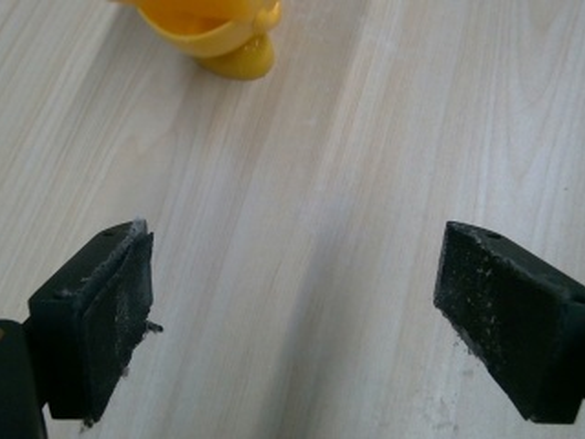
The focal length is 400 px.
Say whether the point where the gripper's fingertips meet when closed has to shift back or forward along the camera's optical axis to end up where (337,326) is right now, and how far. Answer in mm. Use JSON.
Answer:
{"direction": "forward", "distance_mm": 60}

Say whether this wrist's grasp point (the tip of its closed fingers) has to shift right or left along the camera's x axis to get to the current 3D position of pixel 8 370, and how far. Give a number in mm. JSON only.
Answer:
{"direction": "left", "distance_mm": 41}

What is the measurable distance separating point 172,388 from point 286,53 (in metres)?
0.18

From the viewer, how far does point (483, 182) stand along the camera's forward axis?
18.8cm

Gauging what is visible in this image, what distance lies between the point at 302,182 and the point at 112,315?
131mm

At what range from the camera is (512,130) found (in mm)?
194

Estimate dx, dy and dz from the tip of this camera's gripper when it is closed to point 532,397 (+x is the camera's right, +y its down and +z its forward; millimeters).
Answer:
(42, 24, -40)

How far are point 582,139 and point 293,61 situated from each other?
5.57 inches

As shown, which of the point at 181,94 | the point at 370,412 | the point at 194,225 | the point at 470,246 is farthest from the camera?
the point at 181,94

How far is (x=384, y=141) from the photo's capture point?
196 millimetres

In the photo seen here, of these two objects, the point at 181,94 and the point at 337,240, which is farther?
the point at 181,94

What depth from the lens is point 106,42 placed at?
222 mm

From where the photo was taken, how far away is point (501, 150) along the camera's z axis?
192 mm

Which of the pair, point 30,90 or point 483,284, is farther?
point 30,90

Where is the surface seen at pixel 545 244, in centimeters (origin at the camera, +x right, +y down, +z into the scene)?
(10.9, 1.1, 18.0)

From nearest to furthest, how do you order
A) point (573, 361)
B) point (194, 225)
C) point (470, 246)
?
1. point (573, 361)
2. point (470, 246)
3. point (194, 225)

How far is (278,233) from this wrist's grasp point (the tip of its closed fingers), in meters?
0.07

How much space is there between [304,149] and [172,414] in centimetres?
13.6

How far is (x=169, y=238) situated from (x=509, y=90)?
18.0cm

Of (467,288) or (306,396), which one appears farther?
(306,396)

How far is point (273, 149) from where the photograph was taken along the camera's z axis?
0.20 meters

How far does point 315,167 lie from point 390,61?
2.74 inches

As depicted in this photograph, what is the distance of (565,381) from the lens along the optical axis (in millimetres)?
71

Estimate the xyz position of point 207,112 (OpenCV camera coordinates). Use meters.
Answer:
(-0.045, -0.056, 0.206)

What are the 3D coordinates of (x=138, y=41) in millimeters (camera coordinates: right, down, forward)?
(-89, -103, 221)

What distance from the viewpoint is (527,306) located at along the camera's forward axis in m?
0.07

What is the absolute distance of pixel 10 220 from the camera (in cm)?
19.5
